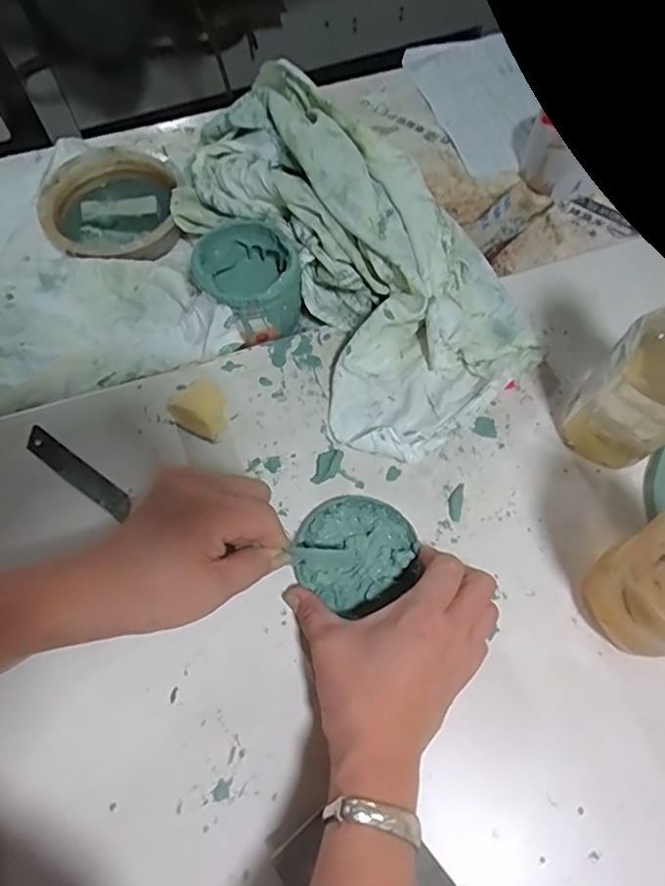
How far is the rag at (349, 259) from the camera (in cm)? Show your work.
Opposite edges: (231, 104), (462, 421)
Physical size ≈ 31.2 cm
Size in pixels = √((462 - 231)² + (421 - 104)²) = 392 px
Focal length ≈ 570 px
Distance from the camera = focal length × physical size / size in pixels = 570 × 31.2 / 392 = 45.4 cm
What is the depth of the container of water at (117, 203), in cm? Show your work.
Opposite edges: (36, 205), (170, 204)
Physical size ≈ 11.9 cm
Size in pixels = √((170 - 36)² + (205 - 204)²) = 134 px
Distance from the camera = focal length × physical size / size in pixels = 570 × 11.9 / 134 = 50.6 cm
